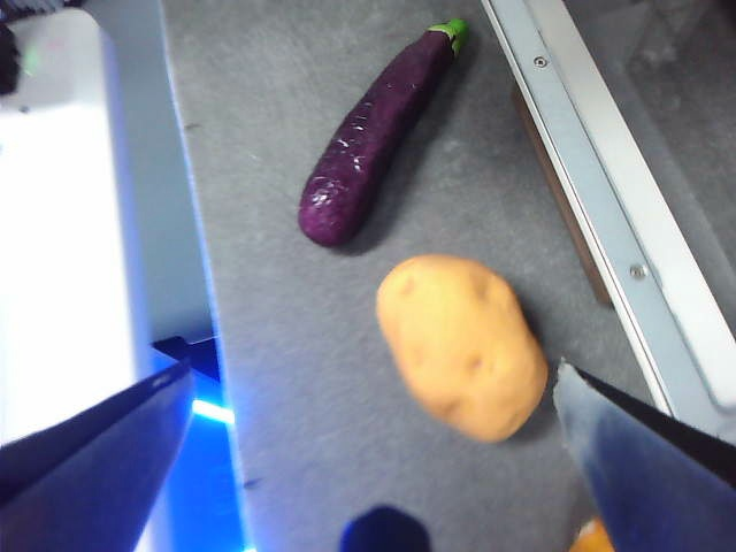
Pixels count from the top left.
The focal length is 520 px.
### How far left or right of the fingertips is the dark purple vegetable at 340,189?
1.8cm left.

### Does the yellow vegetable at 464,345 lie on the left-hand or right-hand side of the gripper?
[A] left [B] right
B

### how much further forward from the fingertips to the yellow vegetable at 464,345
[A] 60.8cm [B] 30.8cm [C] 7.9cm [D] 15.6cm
C

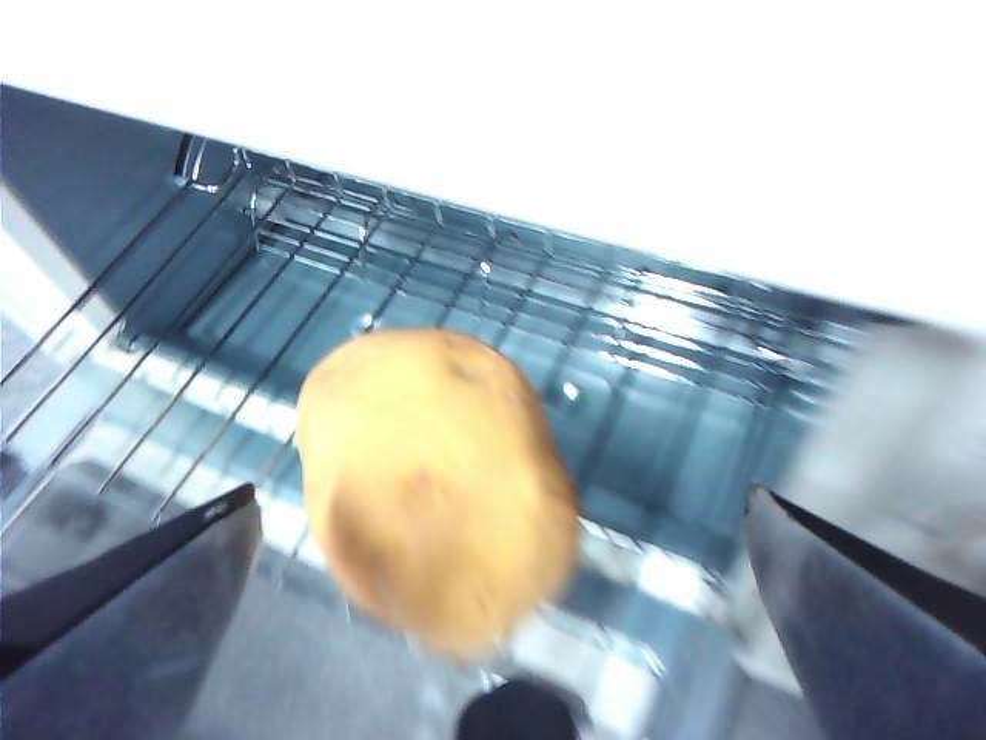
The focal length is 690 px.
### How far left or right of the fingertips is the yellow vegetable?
1.3cm left.

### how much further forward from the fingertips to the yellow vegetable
0.9cm.

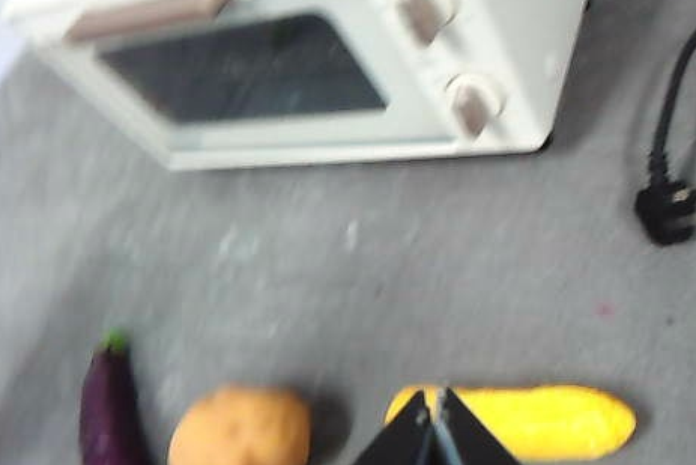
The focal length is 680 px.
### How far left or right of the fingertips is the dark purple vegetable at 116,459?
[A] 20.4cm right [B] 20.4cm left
B

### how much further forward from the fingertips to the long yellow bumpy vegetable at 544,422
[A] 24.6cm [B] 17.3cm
B

